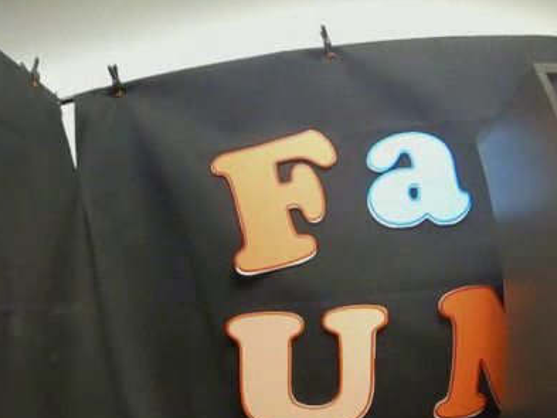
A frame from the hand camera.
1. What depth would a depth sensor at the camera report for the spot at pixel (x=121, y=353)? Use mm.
896
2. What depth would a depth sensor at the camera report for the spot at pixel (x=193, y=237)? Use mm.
1020
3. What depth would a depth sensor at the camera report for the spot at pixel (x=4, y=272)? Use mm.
626
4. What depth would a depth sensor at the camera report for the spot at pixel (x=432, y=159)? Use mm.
1021
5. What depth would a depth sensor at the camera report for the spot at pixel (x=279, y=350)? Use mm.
934
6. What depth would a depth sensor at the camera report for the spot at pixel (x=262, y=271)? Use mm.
984
